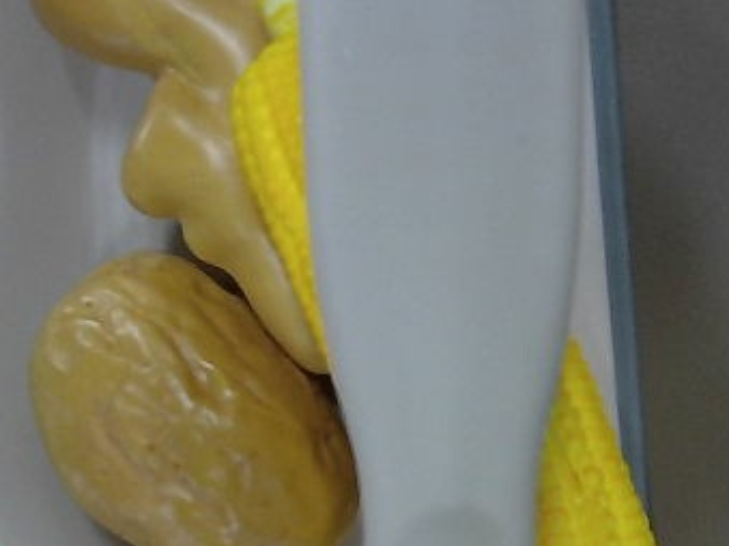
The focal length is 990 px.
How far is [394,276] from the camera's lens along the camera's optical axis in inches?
4.17

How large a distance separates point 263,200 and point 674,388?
0.319 feet

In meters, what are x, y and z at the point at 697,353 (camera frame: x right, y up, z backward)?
(0.071, -0.017, -0.212)

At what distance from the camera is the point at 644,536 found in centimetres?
14.3

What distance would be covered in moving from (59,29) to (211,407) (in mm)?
104

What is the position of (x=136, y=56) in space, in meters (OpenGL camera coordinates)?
(-0.054, 0.051, -0.239)

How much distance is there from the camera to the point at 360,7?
4.17 inches

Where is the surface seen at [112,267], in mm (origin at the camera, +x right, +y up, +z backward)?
(-60, 1, -237)

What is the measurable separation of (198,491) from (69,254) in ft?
0.30

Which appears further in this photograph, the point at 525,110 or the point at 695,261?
the point at 695,261

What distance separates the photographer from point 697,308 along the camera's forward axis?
0.697 feet

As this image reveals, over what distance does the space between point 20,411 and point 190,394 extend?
63mm

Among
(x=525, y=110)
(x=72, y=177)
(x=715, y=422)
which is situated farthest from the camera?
(x=72, y=177)

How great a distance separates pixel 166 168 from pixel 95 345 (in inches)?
1.72

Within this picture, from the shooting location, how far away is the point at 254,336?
0.23 meters

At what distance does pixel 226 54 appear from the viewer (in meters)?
0.23

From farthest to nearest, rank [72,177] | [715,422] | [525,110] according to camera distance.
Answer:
1. [72,177]
2. [715,422]
3. [525,110]

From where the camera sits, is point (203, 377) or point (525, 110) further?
point (203, 377)

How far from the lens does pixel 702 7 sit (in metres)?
0.21

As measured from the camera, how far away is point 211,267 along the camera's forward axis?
0.25 meters

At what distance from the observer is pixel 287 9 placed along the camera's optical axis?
220 mm

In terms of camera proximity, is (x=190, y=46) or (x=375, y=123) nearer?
(x=375, y=123)

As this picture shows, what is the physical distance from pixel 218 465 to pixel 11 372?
7.5 cm
